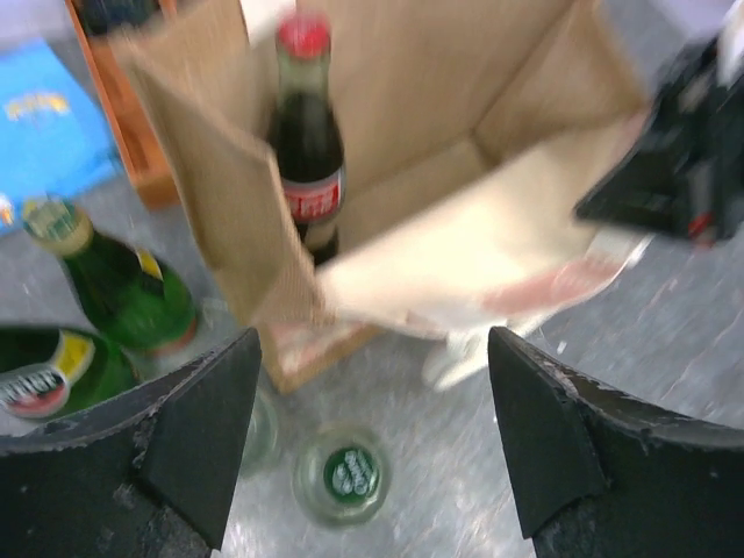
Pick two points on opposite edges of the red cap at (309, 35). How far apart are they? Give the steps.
Physical size ≈ 2.6 cm
Edges: (277, 35), (329, 35)
Apparent size = 329 − 277 = 52 px
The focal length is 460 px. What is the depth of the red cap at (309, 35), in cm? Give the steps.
Depth = focal length × physical size ÷ apparent size = 460 × 2.6 ÷ 52 = 23.0 cm
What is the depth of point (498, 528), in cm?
36.7
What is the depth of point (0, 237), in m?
0.407
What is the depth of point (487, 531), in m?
0.365
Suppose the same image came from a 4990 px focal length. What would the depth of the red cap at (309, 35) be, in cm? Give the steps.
Depth = focal length × physical size ÷ apparent size = 4990 × 2.6 ÷ 52 = 249.5 cm
